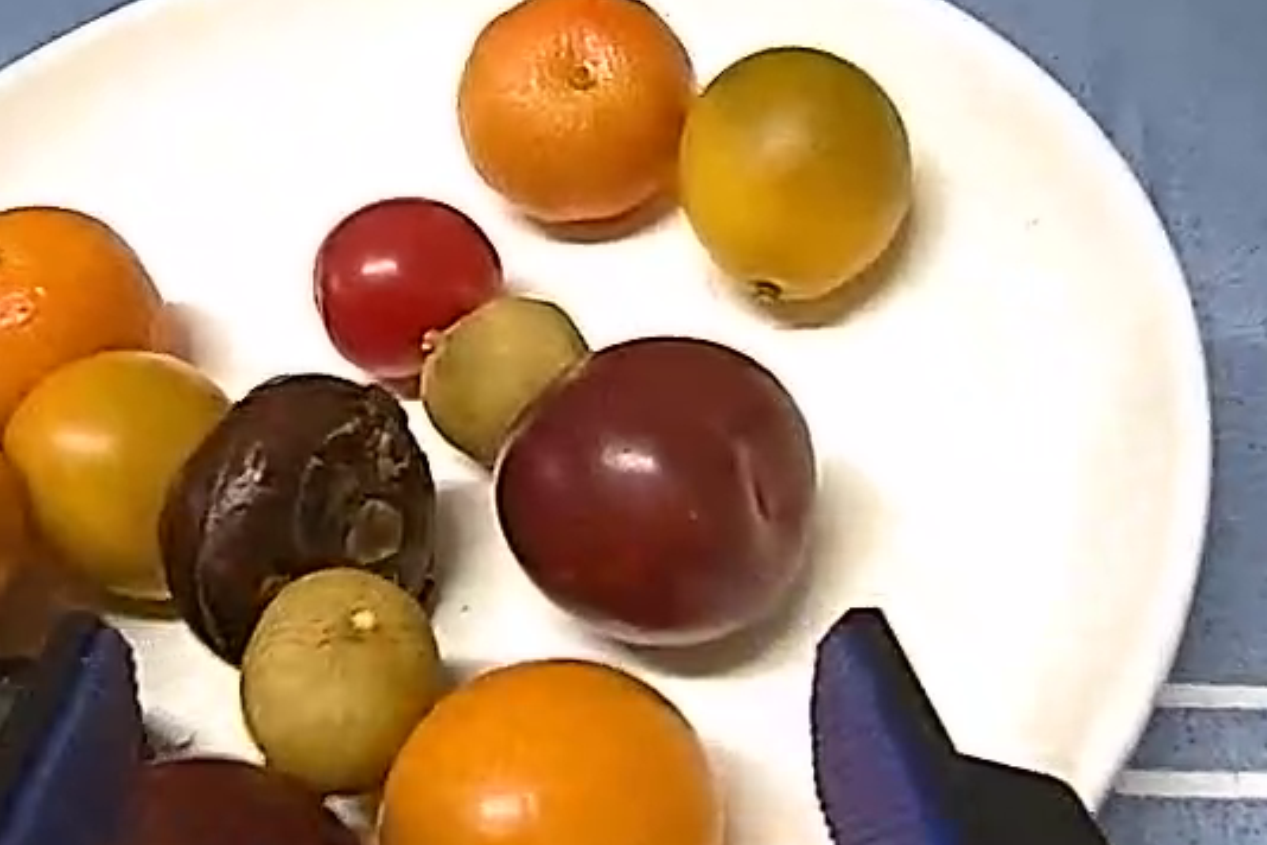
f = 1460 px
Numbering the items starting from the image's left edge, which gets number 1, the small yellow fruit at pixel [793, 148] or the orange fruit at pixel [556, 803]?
the orange fruit
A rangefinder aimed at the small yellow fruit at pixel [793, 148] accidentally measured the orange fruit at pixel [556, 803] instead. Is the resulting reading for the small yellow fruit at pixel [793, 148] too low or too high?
too low
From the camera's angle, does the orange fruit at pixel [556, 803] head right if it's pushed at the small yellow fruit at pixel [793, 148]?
yes
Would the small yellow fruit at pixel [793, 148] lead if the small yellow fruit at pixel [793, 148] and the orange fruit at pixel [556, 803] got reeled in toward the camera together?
no
